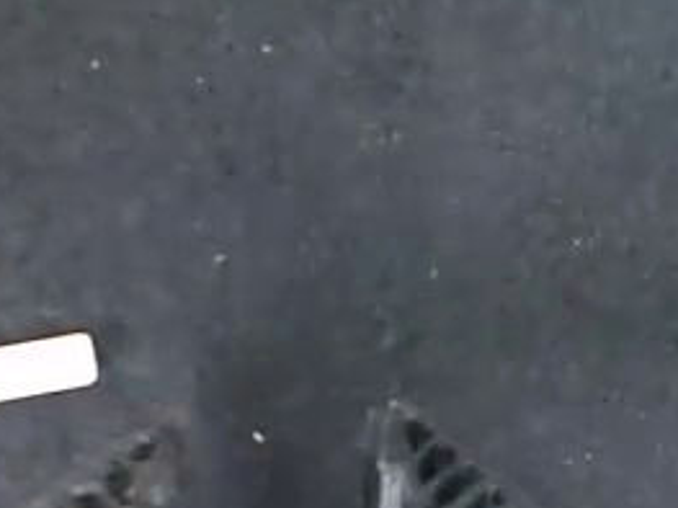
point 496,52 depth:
13.3 centimeters.
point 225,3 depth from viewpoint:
13.0 centimeters.
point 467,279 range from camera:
13.4 centimeters.
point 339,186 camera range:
13.2 centimeters.
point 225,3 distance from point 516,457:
6.1 centimeters.
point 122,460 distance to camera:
11.9 centimeters.
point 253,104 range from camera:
13.1 centimeters.
